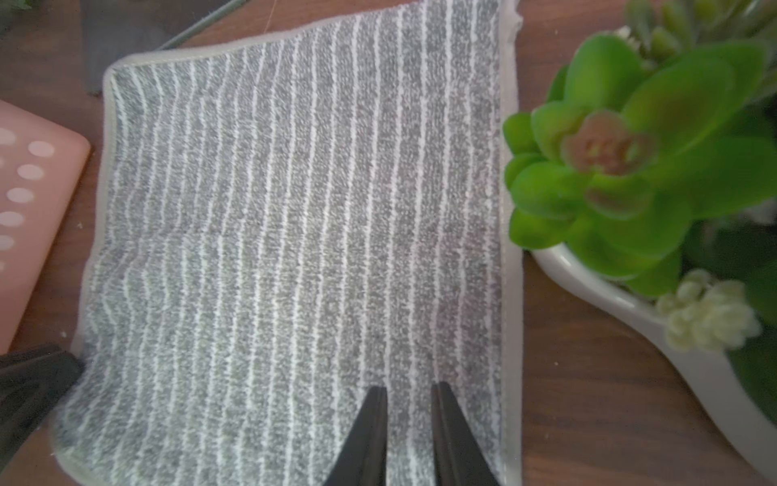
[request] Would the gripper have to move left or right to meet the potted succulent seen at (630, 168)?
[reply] right
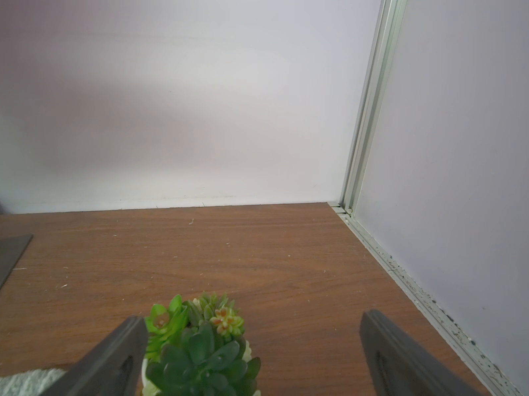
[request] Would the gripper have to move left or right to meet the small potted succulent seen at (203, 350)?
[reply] left
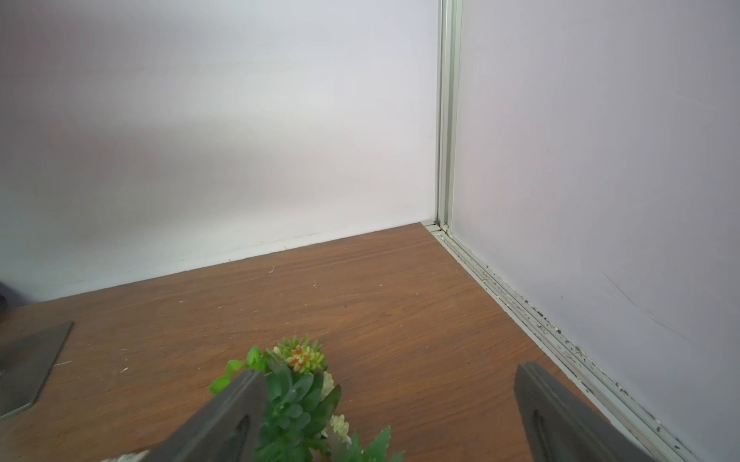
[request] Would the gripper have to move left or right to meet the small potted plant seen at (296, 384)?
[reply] left
